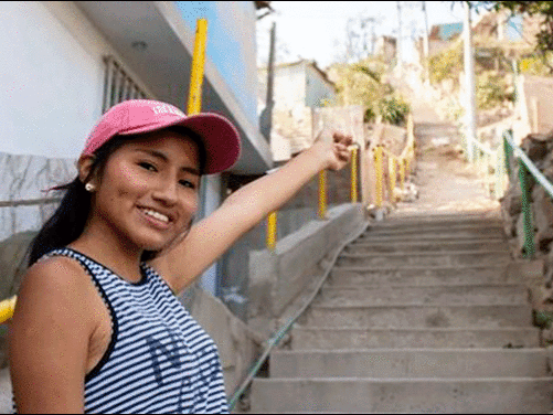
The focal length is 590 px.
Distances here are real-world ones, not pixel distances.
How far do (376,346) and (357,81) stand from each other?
61.6ft

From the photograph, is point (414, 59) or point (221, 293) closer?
point (221, 293)

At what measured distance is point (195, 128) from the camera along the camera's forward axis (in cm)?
104

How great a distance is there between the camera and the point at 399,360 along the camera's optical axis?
3852mm

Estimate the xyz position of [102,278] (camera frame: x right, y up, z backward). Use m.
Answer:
(-0.25, -0.10, -0.87)

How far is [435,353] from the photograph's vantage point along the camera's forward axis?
3787 millimetres

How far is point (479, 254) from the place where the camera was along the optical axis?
5.52m

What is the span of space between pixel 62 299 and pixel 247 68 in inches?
347

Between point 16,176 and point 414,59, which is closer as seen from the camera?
point 16,176

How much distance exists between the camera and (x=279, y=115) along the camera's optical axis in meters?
17.8

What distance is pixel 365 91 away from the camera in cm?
2133

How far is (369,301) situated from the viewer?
4962 mm

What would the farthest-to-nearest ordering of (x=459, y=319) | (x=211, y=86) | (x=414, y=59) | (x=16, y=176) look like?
(x=414, y=59)
(x=211, y=86)
(x=459, y=319)
(x=16, y=176)

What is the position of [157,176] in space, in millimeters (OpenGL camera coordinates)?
(-197, 52, -981)

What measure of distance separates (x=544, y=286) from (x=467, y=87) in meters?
14.2

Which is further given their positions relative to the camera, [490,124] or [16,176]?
[490,124]

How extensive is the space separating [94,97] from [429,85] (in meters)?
23.6

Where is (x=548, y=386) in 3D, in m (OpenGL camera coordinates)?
(1.55, -1.02, -3.34)

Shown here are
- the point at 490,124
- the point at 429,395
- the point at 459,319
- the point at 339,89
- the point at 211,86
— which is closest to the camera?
the point at 429,395

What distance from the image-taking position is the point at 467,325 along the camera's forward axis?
4375 mm

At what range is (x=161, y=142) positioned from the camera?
0.99 metres

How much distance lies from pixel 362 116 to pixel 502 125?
4.77 meters

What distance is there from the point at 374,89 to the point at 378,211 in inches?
546
